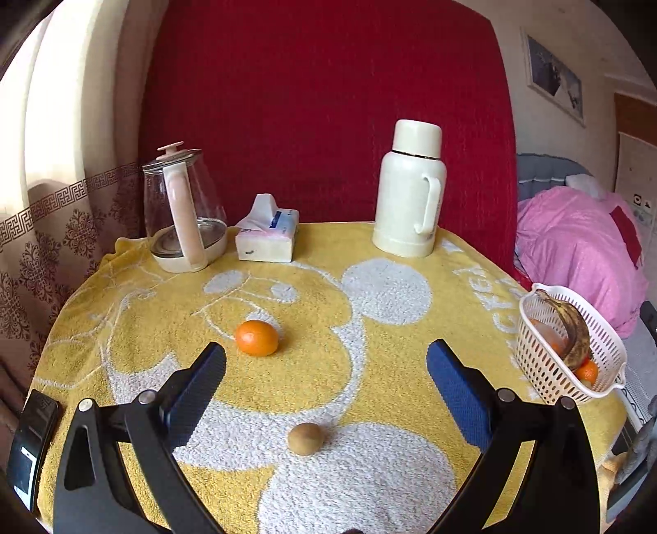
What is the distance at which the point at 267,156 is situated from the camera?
0.840 metres

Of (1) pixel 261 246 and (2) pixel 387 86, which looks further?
(2) pixel 387 86

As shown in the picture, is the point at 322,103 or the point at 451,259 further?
the point at 322,103

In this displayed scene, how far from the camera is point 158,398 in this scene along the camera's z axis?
0.063m

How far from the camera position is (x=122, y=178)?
0.649 metres

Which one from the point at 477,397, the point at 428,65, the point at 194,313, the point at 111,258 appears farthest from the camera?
the point at 428,65

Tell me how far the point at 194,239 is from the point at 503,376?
42.1cm

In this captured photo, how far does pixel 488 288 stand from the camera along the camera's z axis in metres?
0.356

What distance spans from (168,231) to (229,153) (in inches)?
24.27

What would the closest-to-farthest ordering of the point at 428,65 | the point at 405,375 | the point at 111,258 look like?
the point at 405,375 → the point at 111,258 → the point at 428,65

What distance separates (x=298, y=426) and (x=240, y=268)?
279 millimetres

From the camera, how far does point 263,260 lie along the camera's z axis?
40.5 centimetres

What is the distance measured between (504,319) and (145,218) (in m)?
0.582

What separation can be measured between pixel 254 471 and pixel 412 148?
466 mm

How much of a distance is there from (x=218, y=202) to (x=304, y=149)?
1.816 ft

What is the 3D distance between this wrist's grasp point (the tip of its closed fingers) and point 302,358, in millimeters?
131

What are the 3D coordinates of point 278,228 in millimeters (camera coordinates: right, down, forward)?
(-77, -69, 406)

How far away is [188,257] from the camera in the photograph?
0.320 meters

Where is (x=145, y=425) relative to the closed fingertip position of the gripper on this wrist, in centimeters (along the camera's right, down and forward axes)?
(-5.3, 1.1, -8.1)

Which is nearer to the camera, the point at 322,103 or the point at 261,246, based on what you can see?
the point at 261,246

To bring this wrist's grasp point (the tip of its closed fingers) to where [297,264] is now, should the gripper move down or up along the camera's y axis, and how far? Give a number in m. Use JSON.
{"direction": "up", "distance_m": 0.045}

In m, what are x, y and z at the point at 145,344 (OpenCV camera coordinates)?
(-0.214, 0.087, 0.234)

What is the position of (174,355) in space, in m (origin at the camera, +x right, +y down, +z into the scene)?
(-0.166, 0.093, 0.230)

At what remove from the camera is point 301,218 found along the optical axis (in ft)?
3.059

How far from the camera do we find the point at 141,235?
32.61 inches

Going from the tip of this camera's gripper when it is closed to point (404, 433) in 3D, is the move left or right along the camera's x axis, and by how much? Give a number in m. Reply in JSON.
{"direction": "right", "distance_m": 0.067}

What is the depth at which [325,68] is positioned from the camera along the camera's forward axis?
0.742 metres
